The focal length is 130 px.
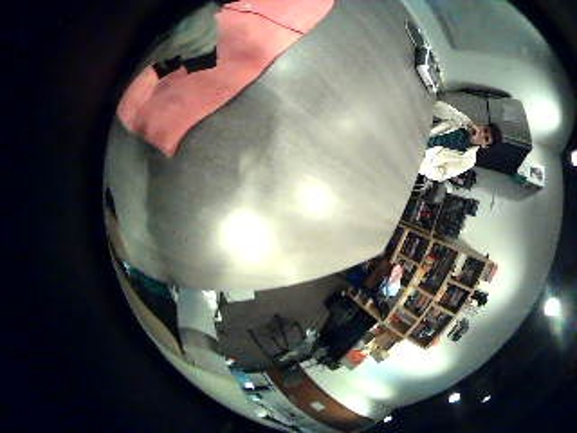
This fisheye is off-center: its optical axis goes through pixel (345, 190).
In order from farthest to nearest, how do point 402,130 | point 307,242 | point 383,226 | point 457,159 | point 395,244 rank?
1. point 395,244
2. point 457,159
3. point 383,226
4. point 402,130
5. point 307,242

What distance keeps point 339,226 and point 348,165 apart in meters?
0.13

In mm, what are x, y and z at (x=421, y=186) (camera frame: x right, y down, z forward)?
(1134, -60, 1889)

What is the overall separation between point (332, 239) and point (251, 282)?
17.6cm

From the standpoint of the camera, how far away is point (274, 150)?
6.28 inches

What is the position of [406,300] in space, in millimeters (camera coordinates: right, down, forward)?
(837, 1518, 1442)

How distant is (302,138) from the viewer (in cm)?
18.0

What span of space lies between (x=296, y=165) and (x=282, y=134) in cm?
4.7

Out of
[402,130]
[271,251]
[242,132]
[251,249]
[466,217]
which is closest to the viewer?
[242,132]

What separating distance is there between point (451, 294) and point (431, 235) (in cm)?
90.0

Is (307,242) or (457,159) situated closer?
(307,242)

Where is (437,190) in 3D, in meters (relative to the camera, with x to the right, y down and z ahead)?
(1.420, -0.005, 1.864)

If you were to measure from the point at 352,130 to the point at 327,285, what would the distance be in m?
1.89

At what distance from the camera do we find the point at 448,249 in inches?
56.83

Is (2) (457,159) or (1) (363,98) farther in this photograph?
(2) (457,159)

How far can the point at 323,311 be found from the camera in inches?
64.97

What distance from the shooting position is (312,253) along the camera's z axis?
246mm

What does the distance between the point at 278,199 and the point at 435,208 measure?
2.13m

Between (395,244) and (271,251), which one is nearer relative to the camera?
(271,251)

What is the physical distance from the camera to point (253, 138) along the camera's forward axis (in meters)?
0.14

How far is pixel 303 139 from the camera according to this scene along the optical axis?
7.16 inches

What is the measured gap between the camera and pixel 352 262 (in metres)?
0.35

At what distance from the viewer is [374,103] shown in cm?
25.5
